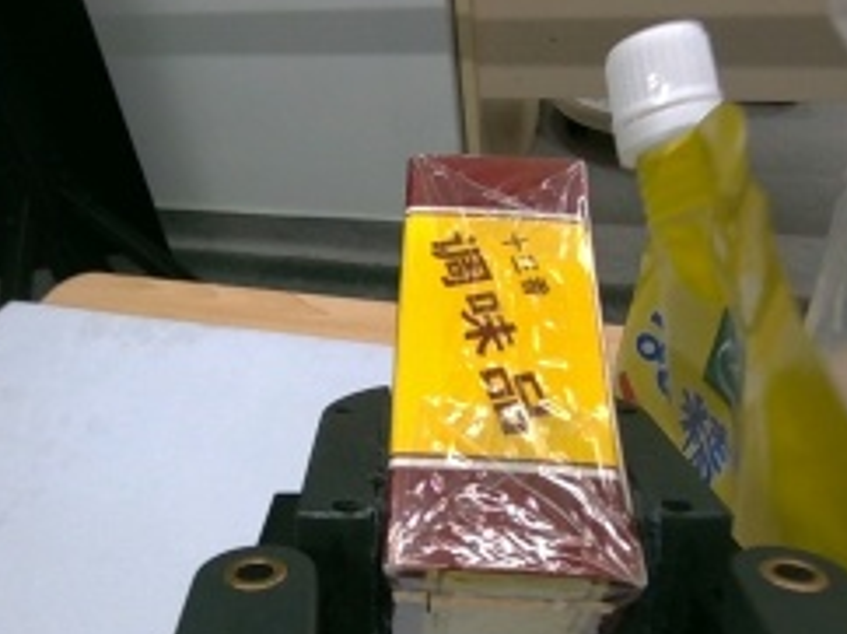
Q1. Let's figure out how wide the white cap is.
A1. 1.9 centimetres

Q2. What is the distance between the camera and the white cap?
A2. 13.7 centimetres

